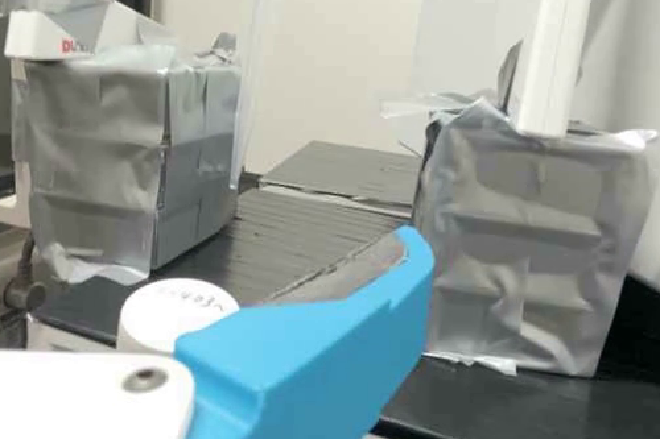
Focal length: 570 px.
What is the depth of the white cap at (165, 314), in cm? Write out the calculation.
Physical size ≈ 3.5 cm
Opposite edges: (118, 345), (212, 284)
Size in pixels = sqrt((212 - 118)^2 + (345 - 284)^2) = 112 px
Distance from the camera = focal length * physical size / size in pixels = 570 * 3.5 / 112 = 17.8 cm
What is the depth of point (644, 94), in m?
0.290
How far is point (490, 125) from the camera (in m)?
0.249
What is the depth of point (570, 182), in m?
0.252
